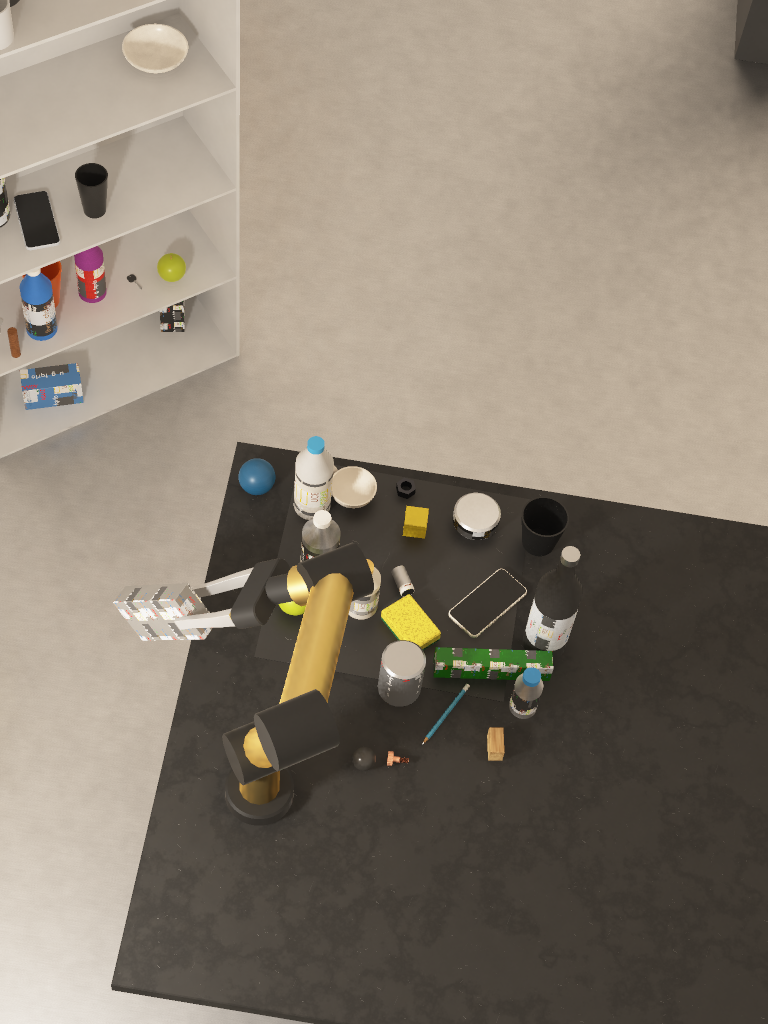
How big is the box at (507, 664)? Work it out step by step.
Real span ~ 20.4 cm
Edge pixels: (433, 662), (552, 666)
Apparent span = sqrt((552 - 433)**2 + (666 - 662)**2) = 119 px
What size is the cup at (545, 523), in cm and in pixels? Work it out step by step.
Real span ~ 10.2 cm
Edge pixels: (545, 497), (545, 554)
Apparent span = 554 - 497 = 57 px
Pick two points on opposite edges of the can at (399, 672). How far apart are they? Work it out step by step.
Real span ~ 7.0 cm
Edge pixels: (380, 669), (422, 676)
Apparent span = sqrt((422 - 380)**2 + (676 - 669)**2) = 43 px
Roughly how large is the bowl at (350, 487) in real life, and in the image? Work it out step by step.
Real span ~ 8.0 cm
Edge pixels: (332, 487), (376, 487)
Apparent span = 376 - 332 = 44 px
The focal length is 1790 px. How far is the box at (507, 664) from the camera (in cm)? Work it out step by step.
Distance = focal length * real span / apparent span = 1790 * 20.4 / 119 = 306.9 cm
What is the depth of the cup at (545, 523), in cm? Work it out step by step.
Distance = focal length * real span / apparent span = 1790 * 10.2 / 57 = 320.3 cm
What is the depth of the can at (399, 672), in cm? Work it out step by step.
Distance = focal length * real span / apparent span = 1790 * 7.0 / 43 = 291.4 cm
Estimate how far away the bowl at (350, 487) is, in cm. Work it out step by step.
Distance = focal length * real span / apparent span = 1790 * 8.0 / 44 = 325.5 cm
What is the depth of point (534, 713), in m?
3.054
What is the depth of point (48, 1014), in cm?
347.3
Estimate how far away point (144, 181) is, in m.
3.847
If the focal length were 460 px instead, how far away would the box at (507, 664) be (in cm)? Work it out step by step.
Distance = focal length * real span / apparent span = 460 * 20.4 / 119 = 78.9 cm
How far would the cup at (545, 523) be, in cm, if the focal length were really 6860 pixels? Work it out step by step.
Distance = focal length * real span / apparent span = 6860 * 10.2 / 57 = 1227.6 cm
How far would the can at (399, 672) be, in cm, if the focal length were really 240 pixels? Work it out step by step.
Distance = focal length * real span / apparent span = 240 * 7.0 / 43 = 39.1 cm
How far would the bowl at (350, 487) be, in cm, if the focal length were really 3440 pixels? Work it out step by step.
Distance = focal length * real span / apparent span = 3440 * 8.0 / 44 = 625.5 cm
